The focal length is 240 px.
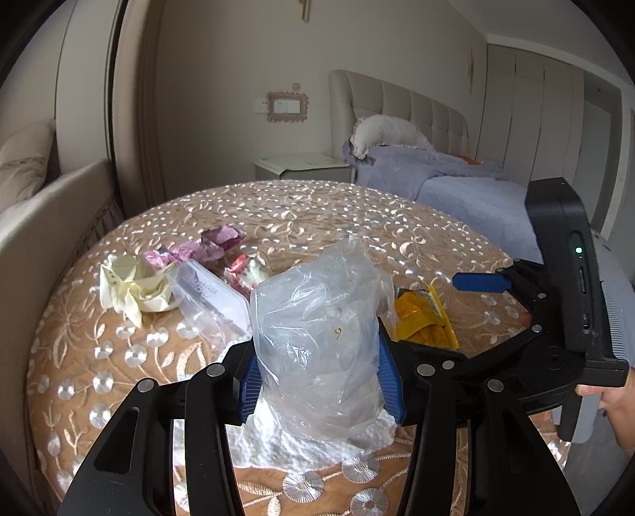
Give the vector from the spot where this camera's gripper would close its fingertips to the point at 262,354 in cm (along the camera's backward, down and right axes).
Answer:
(2.8, 0.5, -2.4)

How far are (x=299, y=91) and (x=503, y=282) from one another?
1.560 metres

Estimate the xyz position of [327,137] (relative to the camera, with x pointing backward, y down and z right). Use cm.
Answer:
(-151.1, -88.1, 6.3)

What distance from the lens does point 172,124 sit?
3.132 ft

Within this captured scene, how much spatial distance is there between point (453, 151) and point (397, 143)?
1.224 metres

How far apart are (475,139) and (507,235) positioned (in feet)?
9.030

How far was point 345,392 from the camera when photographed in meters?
0.100

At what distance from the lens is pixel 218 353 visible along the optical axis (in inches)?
7.21

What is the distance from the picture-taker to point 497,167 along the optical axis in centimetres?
195.1

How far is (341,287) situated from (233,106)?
141.8 centimetres

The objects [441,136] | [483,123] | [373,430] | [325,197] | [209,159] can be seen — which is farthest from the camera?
[483,123]

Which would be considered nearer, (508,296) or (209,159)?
(508,296)

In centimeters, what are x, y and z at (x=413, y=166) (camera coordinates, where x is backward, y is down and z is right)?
(-109.3, -49.7, 47.7)

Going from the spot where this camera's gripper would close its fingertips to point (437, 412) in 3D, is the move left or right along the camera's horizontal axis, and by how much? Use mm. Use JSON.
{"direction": "right", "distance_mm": 35}

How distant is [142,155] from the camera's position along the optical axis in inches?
25.34

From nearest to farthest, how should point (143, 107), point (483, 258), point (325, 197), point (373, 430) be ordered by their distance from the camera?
point (373, 430)
point (483, 258)
point (325, 197)
point (143, 107)

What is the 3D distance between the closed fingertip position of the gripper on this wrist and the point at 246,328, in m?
0.064

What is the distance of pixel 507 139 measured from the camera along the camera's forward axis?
2.213 meters

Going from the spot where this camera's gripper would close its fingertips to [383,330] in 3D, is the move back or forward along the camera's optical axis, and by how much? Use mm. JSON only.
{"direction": "back", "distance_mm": 26}

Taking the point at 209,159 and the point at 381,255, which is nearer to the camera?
the point at 381,255

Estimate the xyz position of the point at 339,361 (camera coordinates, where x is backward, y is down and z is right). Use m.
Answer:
(-0.101, 0.042, 0.009)

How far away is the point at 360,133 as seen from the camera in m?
1.283

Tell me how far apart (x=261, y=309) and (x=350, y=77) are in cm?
172.0

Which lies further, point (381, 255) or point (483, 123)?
point (483, 123)

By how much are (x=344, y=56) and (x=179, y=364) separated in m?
1.852

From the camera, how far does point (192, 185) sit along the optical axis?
1213 millimetres

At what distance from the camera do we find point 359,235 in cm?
37.1
